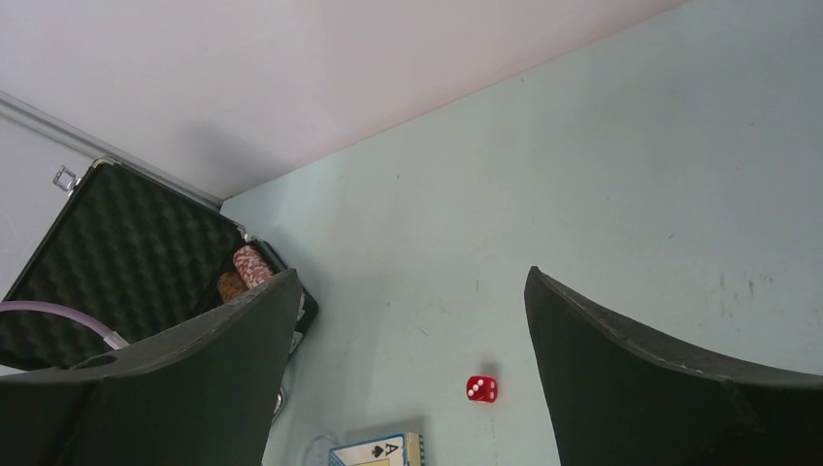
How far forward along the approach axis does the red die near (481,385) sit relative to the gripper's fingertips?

That'd be 2.5 cm.

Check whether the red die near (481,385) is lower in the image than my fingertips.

Yes.

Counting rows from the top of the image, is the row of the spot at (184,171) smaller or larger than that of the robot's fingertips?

The row number is smaller for the spot at (184,171).

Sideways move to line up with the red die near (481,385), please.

From here, 5.1 cm to the right.

